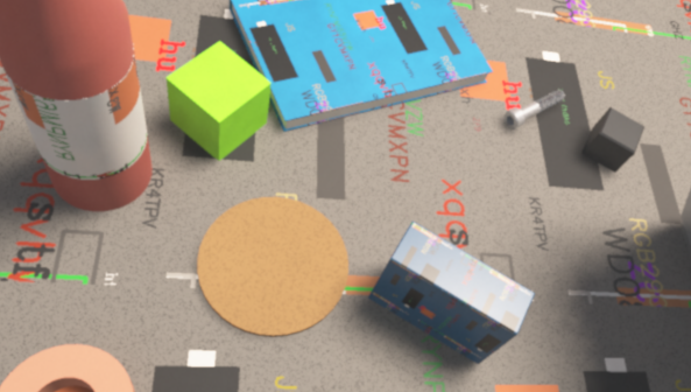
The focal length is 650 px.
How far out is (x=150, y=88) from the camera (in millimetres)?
472

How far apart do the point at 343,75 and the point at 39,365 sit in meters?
0.273

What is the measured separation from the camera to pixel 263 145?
465mm

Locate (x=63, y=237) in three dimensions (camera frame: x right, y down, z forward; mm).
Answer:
(-169, 25, 409)

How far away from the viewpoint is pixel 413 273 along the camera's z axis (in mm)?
366

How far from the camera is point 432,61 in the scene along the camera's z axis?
511mm

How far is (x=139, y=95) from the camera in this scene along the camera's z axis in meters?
0.366

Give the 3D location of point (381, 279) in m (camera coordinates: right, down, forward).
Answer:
(0.022, 0.050, 0.392)

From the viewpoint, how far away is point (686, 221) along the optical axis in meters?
0.475

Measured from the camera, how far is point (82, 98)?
0.324m

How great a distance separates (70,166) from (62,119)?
4.6 cm

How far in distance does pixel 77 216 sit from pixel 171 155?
0.070 metres

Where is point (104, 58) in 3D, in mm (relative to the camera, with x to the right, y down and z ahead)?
(-110, -63, 310)

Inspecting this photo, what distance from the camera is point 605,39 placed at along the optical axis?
58.2 cm

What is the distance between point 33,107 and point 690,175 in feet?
1.562

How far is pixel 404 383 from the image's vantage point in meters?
0.399
